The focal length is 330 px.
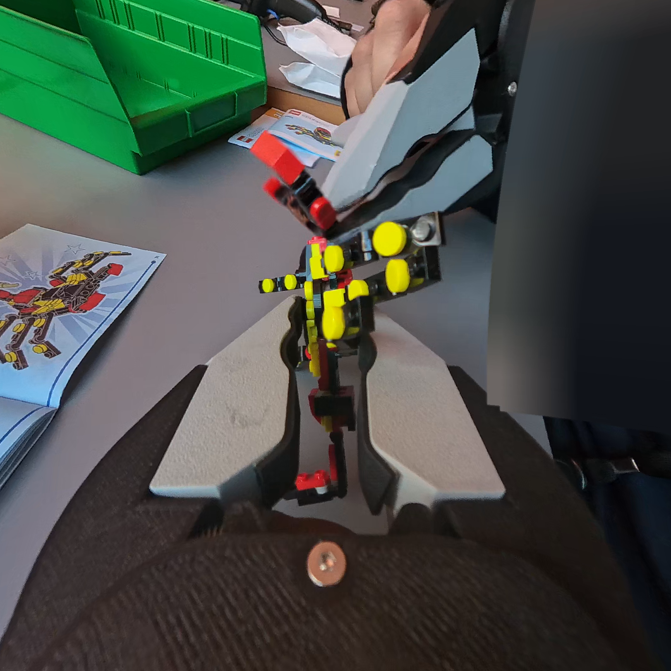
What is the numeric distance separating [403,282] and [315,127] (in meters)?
0.448

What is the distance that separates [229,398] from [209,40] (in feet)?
1.582

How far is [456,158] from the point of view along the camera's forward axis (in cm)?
16.1

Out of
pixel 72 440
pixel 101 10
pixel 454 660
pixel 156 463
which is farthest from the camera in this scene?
pixel 101 10

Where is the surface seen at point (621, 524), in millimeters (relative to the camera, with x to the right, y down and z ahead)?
(179, 118, 213)

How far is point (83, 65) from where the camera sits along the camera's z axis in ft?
0.789

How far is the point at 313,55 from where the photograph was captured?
16.61 inches

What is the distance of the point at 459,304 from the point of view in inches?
11.16

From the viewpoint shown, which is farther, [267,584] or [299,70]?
[299,70]

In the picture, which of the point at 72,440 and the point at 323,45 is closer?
the point at 72,440

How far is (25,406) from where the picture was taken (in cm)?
16.4

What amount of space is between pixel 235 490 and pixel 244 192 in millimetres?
323

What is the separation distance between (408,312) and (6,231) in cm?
30.5

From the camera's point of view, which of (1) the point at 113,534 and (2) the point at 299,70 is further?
(2) the point at 299,70

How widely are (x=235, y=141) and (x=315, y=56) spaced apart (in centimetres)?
16.5

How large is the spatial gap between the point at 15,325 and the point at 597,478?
37.3 centimetres

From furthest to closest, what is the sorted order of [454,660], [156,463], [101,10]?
[101,10] > [156,463] > [454,660]

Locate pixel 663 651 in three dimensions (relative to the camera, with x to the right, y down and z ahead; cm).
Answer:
(17.4, 16.8, 18.2)

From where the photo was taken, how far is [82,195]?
279 mm

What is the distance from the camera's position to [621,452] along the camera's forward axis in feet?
0.739

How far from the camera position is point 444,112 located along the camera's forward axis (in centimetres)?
14.7

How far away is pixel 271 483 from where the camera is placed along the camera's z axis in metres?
0.071

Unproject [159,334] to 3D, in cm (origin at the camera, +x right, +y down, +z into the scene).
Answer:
(-11.3, -0.1, 21.1)
